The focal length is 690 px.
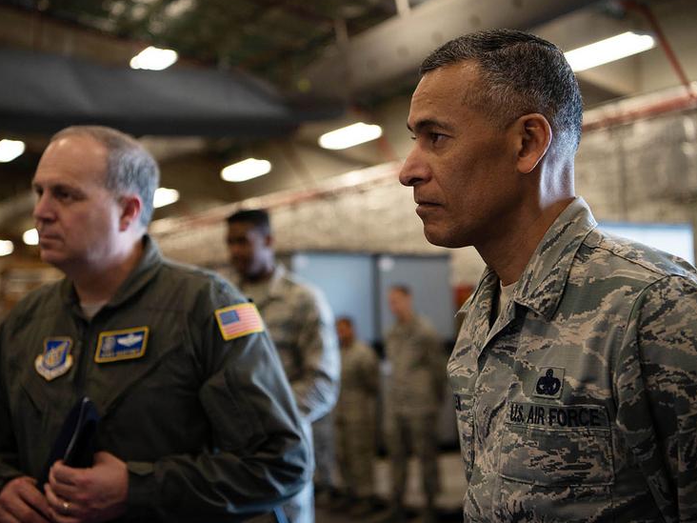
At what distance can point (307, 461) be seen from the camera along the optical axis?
1.54 metres

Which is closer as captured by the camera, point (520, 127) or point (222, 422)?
point (520, 127)

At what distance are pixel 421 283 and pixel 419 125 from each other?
728 cm

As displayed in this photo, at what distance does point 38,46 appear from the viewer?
6.63 meters

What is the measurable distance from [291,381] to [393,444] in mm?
2978

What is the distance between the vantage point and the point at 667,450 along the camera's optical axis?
0.86 meters

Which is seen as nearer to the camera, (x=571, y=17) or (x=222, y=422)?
(x=222, y=422)

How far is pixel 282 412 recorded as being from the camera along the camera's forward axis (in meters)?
1.51

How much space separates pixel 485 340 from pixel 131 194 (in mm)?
963

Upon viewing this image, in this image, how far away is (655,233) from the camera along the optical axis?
140 inches

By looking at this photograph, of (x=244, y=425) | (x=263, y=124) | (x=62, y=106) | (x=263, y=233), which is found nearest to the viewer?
(x=244, y=425)

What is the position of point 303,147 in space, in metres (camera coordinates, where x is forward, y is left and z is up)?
(10.06, 0.66, 1.66)

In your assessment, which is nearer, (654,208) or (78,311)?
(78,311)

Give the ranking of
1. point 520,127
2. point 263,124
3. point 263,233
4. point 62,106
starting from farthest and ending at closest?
point 263,124
point 62,106
point 263,233
point 520,127

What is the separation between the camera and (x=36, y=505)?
141cm

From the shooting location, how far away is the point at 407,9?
527 cm

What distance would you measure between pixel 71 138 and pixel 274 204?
9332 millimetres

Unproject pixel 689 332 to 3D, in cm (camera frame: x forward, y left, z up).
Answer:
(84, -42, -9)

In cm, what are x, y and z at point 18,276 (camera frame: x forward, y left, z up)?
(1034, 493, -23)

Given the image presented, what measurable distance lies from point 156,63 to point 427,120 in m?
6.87

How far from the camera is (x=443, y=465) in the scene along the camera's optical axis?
25.1 feet

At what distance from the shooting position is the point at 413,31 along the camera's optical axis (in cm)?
503

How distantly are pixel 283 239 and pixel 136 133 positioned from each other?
539 cm
